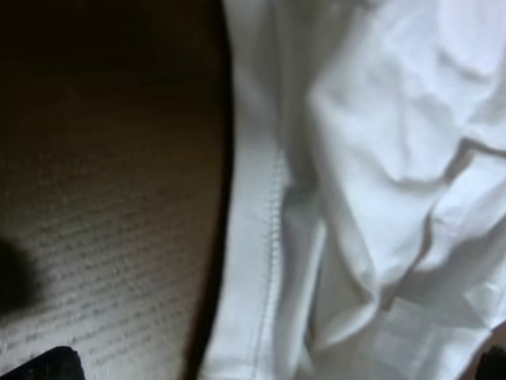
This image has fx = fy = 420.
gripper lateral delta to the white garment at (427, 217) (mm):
right 62
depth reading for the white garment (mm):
179
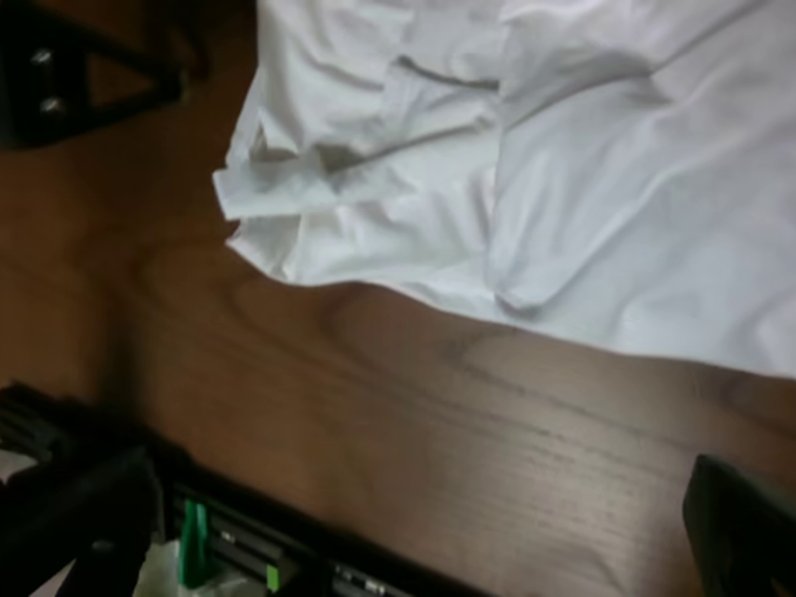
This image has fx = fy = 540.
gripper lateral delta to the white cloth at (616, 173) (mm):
right 88
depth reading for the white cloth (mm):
247
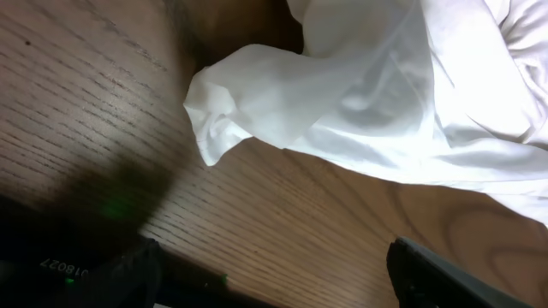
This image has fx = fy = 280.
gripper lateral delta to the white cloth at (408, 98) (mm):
right 71
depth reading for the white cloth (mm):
146
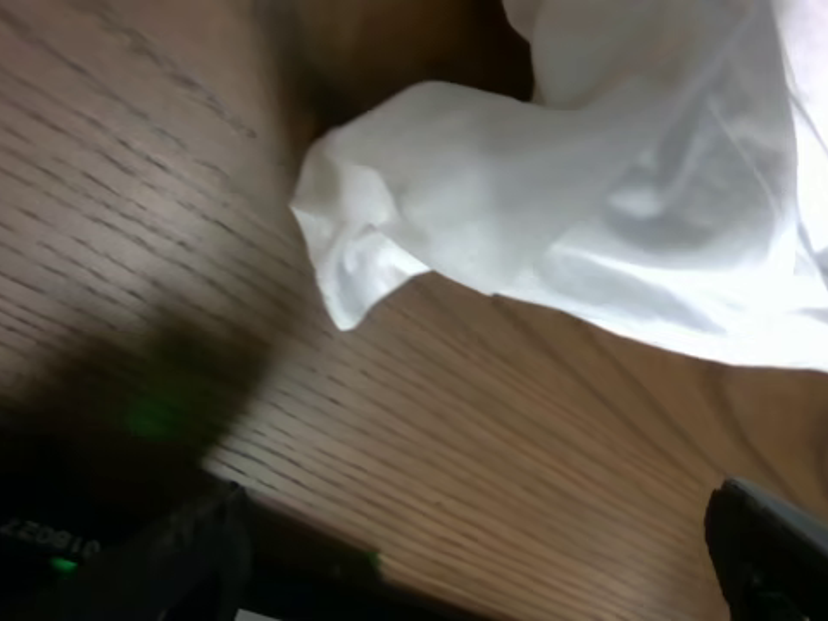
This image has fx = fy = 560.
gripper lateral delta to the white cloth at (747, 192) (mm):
right 71
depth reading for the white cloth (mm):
147
